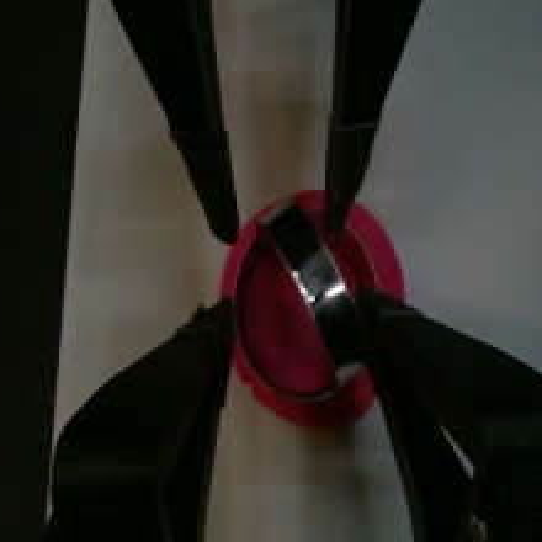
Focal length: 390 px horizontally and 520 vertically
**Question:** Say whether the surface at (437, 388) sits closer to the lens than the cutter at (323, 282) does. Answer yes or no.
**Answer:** yes

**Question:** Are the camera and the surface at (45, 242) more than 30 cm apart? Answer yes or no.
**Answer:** no

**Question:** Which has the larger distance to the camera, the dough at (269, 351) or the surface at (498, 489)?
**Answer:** the dough at (269, 351)

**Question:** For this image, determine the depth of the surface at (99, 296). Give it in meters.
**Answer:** roughly 0.19 m

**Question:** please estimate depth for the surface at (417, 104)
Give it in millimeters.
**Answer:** roughly 189 mm

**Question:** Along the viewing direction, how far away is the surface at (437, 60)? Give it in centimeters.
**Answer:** roughly 19 cm

